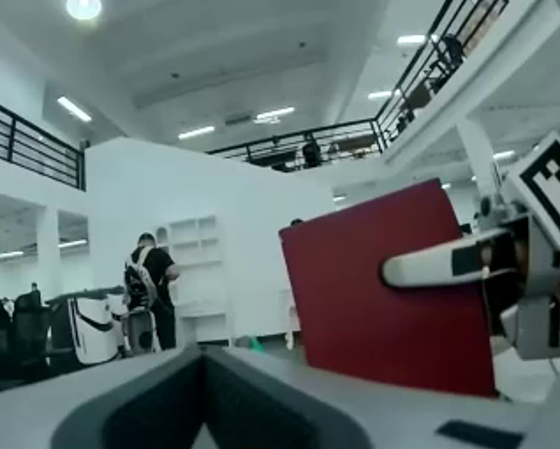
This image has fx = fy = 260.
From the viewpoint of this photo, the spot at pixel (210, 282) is 3.49 m away.
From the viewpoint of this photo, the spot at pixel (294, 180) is 3.99 m away.
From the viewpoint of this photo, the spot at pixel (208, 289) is 3.47 m away.
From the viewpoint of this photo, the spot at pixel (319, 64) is 7.05 m away.
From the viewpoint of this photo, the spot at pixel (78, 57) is 3.72 m away.
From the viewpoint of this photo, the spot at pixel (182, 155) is 3.88 m away.
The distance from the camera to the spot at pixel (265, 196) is 3.87 m.
